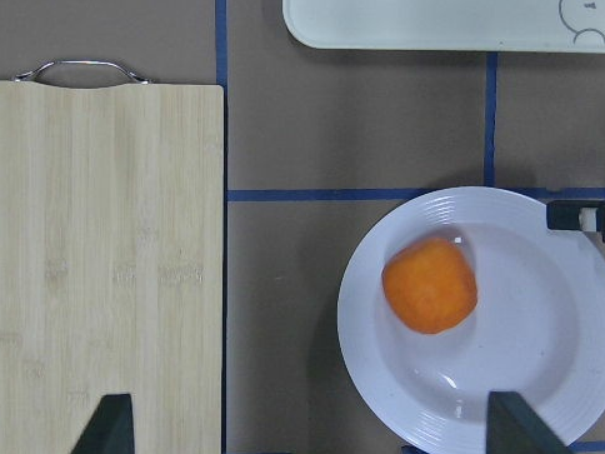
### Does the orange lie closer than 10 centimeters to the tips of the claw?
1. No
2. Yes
1

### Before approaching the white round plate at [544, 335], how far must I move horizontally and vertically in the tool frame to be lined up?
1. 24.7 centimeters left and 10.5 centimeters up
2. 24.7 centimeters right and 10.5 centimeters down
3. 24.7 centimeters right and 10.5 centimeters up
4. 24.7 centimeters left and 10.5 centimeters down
2

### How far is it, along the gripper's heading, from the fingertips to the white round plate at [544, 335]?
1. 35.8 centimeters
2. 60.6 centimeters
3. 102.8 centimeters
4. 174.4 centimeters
1

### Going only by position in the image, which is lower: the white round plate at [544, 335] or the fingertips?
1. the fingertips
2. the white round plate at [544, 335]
1

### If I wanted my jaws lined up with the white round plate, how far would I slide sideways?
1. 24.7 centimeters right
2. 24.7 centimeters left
1

